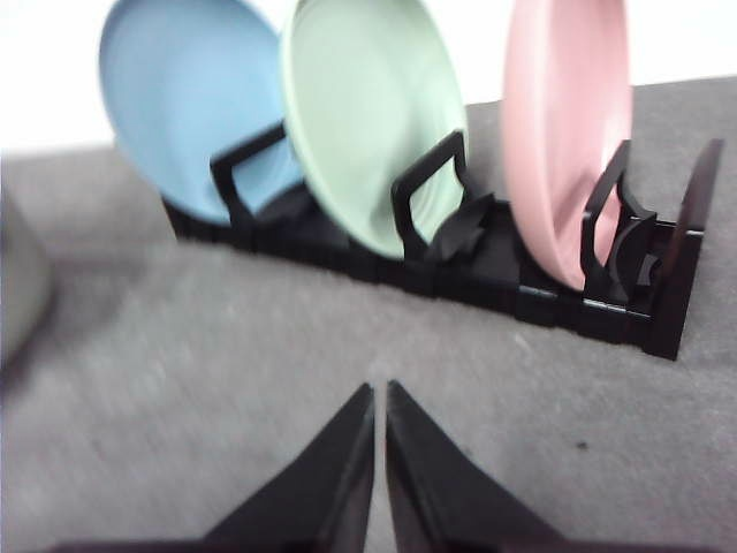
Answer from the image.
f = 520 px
Measure the surface at (x=166, y=467) to the pink plate near (x=564, y=128), straight line. (in millimeters) Number only.
298
Which is closer to where the photo was taken from, the pink plate near (x=564, y=128) or the surface at (x=192, y=70)?
pink plate near (x=564, y=128)
Under 800 mm from the camera, the surface at (x=627, y=210)? True or false?
true
Tell me the distance between the camera and the surface at (x=431, y=370). (in millimeters) Number only.
295
What's the difference between how far the surface at (x=233, y=80) is and how far the surface at (x=176, y=312) is from the camera (millimeters)? Number only.
97
is the surface at (x=166, y=467) behind the surface at (x=382, y=95) depth-wise
True or false?
false
How far does the surface at (x=382, y=95) sit from the surface at (x=176, y=312) (millimeters)? Number only.
220
